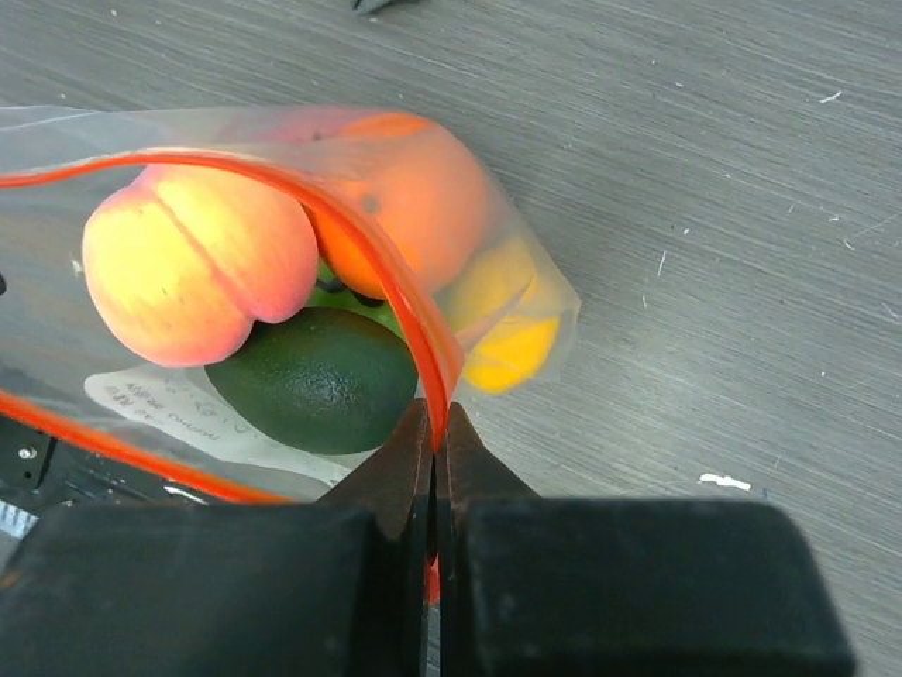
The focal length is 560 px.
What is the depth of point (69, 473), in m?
0.444
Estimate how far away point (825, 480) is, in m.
0.353
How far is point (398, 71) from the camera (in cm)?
37.1
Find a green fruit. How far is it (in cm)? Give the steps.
Position in the image: (324, 380)
Edges: (273, 437), (356, 313)
Size in the image = sqrt((356 - 273)^2 + (437 - 313)^2) = 149 px
True size: about 6.2 cm
Distance from the camera = focal length * true size / size in the image = 560 * 6.2 / 149 = 23.3 cm
